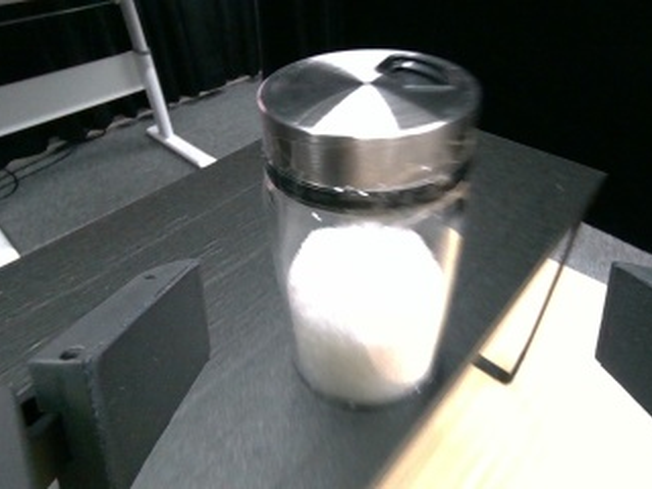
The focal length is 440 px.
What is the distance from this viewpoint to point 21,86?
1.575m

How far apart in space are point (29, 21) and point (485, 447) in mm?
1917

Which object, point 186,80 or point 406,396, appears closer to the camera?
point 406,396

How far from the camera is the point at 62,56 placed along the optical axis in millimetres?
1710

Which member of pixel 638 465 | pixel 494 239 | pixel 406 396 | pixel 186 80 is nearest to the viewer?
pixel 406 396

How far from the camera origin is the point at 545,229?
20.0 centimetres

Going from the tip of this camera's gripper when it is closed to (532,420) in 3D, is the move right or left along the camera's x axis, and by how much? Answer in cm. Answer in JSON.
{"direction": "right", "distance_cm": 18.5}

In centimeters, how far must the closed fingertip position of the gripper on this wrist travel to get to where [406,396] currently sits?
5.3

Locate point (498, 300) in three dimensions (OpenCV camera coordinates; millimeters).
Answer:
(68, 22, 170)

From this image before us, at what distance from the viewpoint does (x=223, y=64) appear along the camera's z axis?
2490mm

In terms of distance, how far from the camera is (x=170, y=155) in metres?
1.956

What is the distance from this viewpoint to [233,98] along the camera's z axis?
8.067ft

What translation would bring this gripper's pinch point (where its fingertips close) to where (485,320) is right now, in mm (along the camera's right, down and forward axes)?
(42, 21, 51)

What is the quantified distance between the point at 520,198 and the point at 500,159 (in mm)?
39

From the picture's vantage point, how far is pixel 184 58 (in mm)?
2278

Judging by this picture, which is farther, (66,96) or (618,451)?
(66,96)

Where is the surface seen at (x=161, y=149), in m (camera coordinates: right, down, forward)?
(-0.714, -0.416, 1.999)

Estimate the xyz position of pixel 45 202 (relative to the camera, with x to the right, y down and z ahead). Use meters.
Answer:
(-1.036, -0.155, 1.721)

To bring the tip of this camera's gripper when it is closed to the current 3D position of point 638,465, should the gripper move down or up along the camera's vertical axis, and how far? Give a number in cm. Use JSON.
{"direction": "down", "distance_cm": 19.3}

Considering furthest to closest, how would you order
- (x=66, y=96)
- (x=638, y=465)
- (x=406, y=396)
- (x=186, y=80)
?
(x=186, y=80)
(x=66, y=96)
(x=638, y=465)
(x=406, y=396)

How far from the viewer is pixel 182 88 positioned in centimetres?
236.7

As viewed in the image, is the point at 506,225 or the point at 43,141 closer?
the point at 506,225

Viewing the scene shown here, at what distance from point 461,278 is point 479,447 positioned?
0.296 metres

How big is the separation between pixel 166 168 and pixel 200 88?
765 mm

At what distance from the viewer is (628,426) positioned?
1.324 ft

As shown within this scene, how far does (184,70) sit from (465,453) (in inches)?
92.85

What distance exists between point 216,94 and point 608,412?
8.143 ft
